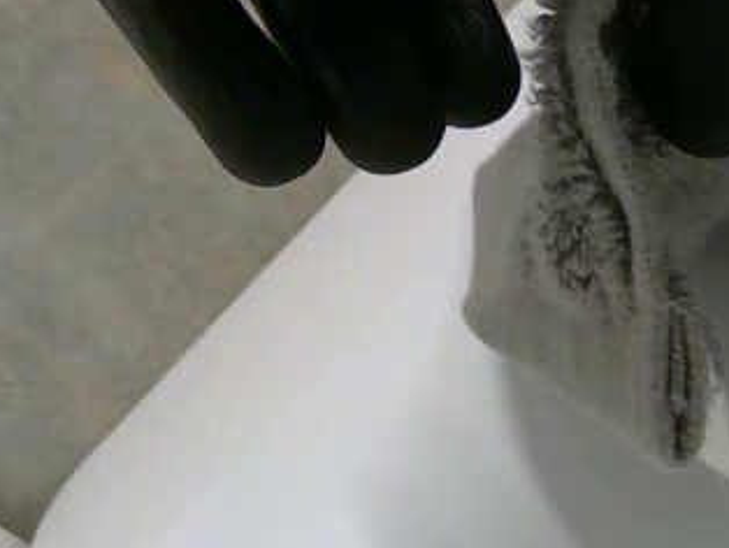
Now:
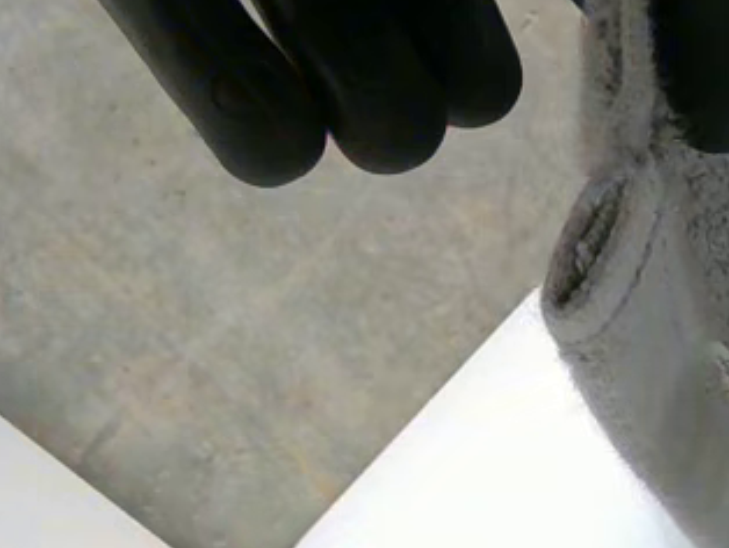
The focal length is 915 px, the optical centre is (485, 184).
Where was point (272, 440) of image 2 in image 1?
[44, 371]
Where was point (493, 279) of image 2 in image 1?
[274, 208]
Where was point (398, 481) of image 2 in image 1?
[180, 405]
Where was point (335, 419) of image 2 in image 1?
[112, 348]
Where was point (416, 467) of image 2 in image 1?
[199, 390]
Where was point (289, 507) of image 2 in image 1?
[63, 438]
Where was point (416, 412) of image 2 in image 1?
[197, 338]
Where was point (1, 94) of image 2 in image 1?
out of view
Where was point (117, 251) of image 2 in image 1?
out of view
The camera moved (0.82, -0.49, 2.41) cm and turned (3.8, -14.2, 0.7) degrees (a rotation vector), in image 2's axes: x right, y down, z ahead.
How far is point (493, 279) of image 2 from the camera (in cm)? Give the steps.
Same point in image 1: (274, 208)
Lens distortion: small
With the camera's turn undone = (274, 208) rotated by (-3.8, 14.2, -0.7) degrees = (505, 269)
Shift in x = 505 − 493 = 12 px
Pixels from centre = 505 − 485 = 20 px
Depth = (focal length × move right − pixels from centre × move ahead) / shift = (915 × 0.82 − 20 × 2.41) / 12 = (750.3 − 48.2) / 12 = 702.1 / 12 = 58.5 cm
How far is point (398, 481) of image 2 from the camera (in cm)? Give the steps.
Same point in image 1: (180, 405)
Lens distortion: small
With the camera's turn undone = (180, 405) rotated by (-3.8, 14.2, -0.7) degrees = (417, 460)
Shift in y = 460 − 481 = -21 px
Pixels from centre = 460 − 184 = 276 px
Depth = (focal length × move down − pixels from centre × move ahead) / shift = (915 × (-0.49) − 276 × 2.41) / (-21) = (-448.35 − 665.16) / (-21) = -1113.51 / (-21) = 53.0 cm
